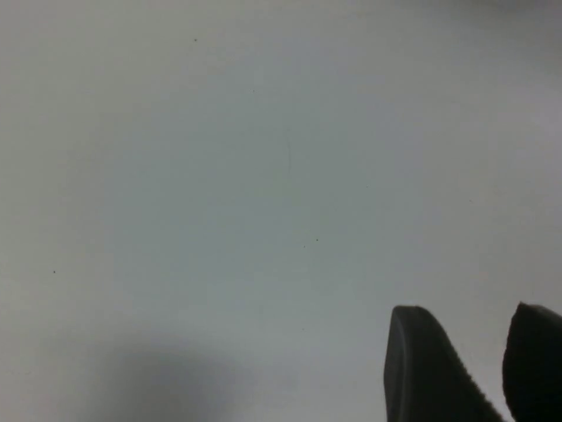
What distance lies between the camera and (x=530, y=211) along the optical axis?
0.325m

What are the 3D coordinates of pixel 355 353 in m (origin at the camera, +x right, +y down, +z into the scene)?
(0.044, 0.084, 0.314)

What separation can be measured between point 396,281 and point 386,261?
15 millimetres

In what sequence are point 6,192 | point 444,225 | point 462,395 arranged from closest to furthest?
point 462,395 < point 6,192 < point 444,225

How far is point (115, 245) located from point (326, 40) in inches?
6.11

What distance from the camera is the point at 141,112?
0.266 meters

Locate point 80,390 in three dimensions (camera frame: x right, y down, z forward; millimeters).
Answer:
(-108, 97, 283)

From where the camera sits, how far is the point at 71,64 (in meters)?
0.256

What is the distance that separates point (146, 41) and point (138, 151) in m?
0.054

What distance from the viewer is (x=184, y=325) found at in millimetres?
289

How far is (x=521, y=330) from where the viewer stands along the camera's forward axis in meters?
0.111

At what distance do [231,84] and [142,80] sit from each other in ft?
0.147

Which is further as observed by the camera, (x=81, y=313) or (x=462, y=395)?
(x=81, y=313)

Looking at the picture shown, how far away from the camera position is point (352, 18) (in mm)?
283

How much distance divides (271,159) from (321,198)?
0.118ft

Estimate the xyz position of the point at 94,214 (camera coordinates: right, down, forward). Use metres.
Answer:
(-0.096, 0.002, 0.269)

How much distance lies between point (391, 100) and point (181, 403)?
206mm

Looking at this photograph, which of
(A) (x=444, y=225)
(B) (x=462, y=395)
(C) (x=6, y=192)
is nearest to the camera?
(B) (x=462, y=395)

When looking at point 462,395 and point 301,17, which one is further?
point 301,17

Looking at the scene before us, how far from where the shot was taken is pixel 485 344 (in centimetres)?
33.3

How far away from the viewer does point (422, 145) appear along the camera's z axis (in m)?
0.303

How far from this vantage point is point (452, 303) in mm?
323
